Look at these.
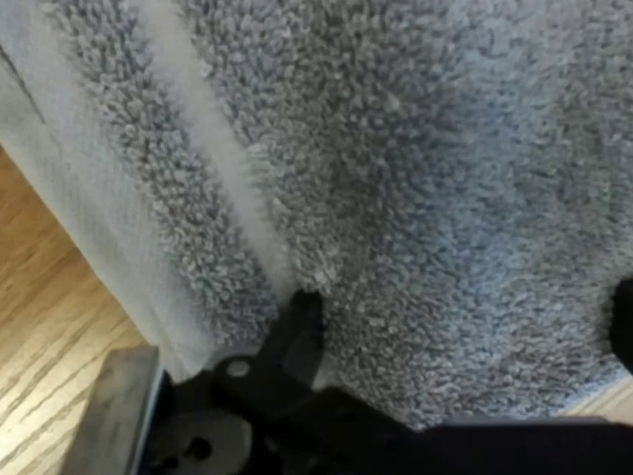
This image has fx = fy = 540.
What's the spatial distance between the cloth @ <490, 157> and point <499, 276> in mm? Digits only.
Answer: 34
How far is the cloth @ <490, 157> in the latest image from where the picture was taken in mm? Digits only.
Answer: 137
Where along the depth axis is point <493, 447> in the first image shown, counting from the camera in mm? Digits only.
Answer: 86
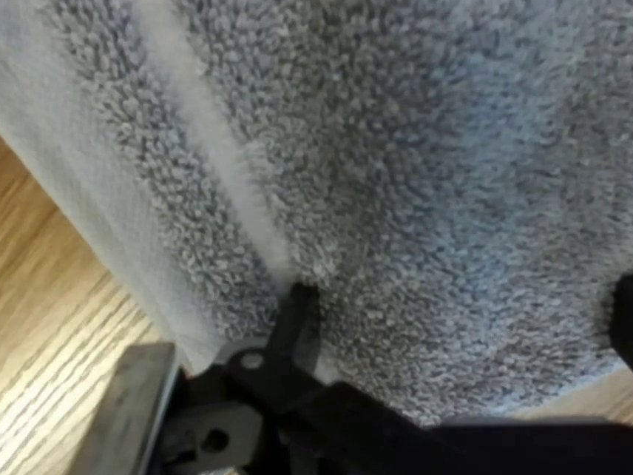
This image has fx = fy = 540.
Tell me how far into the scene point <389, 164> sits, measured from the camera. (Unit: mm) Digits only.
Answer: 140
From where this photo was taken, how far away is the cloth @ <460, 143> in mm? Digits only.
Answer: 137
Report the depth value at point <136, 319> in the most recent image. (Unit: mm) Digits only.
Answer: 178
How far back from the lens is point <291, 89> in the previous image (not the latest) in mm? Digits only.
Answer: 137
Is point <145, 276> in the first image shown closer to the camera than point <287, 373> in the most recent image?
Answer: no
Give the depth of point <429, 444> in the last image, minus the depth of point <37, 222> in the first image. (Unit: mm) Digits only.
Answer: -80
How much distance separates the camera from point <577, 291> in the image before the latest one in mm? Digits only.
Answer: 149
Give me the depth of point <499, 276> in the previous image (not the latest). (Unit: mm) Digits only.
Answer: 147
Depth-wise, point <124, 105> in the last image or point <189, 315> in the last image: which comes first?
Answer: point <124, 105> in the last image
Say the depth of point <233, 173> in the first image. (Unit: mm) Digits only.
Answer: 145
